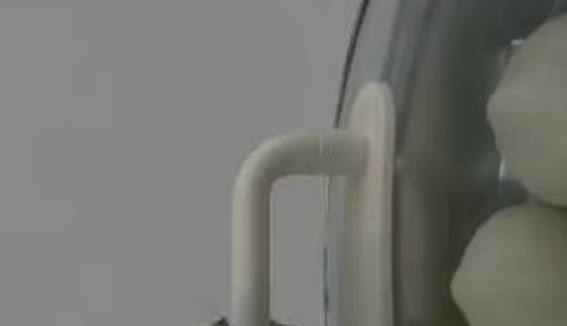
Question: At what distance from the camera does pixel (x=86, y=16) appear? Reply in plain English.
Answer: 467 millimeters, roughly.

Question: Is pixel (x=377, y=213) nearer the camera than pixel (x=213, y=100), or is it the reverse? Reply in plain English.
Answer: It looks like pixel (x=377, y=213) is nearer.

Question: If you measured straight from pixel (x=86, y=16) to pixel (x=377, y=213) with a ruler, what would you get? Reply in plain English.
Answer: The distance is about 344 millimeters.

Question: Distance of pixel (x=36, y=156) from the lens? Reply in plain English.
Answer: Close to 455 millimeters.

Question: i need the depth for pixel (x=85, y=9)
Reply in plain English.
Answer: 466 millimeters from the camera.

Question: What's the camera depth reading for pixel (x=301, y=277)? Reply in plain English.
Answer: Roughly 479 millimeters.

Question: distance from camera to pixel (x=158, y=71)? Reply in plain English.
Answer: Roughly 471 millimeters from the viewpoint.

